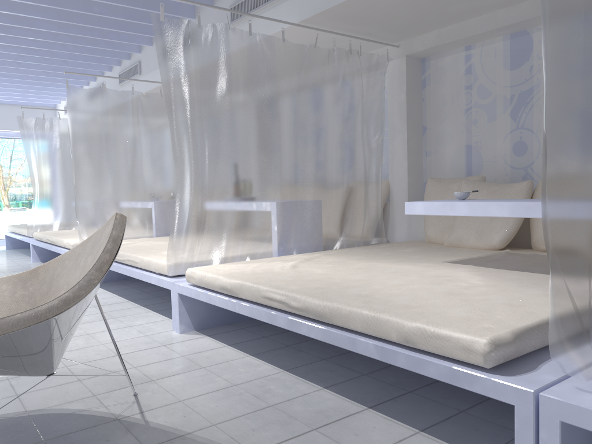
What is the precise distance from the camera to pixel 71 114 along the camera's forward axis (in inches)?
187

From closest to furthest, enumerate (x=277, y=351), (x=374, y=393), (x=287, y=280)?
(x=374, y=393)
(x=287, y=280)
(x=277, y=351)

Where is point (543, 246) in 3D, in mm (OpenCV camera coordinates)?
(1520, 151, 3145)

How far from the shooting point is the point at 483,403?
1.94 m

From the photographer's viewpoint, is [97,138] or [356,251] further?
[97,138]

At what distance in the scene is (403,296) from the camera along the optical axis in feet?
6.47

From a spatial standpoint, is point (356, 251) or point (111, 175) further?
point (111, 175)

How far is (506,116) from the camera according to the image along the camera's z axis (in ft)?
12.1

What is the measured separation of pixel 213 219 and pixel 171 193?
231 centimetres

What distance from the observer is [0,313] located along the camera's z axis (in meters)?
2.09

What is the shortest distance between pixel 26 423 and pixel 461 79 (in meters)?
3.58

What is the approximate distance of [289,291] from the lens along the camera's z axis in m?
2.18

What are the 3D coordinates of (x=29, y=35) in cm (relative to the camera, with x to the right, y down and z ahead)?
(-271, -190, 521)

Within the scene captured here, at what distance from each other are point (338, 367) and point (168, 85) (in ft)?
6.19

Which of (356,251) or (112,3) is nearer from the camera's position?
(356,251)

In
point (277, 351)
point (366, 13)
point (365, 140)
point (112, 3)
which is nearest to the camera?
point (277, 351)

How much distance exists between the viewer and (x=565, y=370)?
131 centimetres

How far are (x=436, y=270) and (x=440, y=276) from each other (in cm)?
18

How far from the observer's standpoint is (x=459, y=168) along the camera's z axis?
158 inches

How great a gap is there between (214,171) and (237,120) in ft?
1.20

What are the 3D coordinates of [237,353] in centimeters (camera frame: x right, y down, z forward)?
(-30, 67, 263)

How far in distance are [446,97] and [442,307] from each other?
2704mm

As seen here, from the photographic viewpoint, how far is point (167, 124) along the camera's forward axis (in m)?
5.32
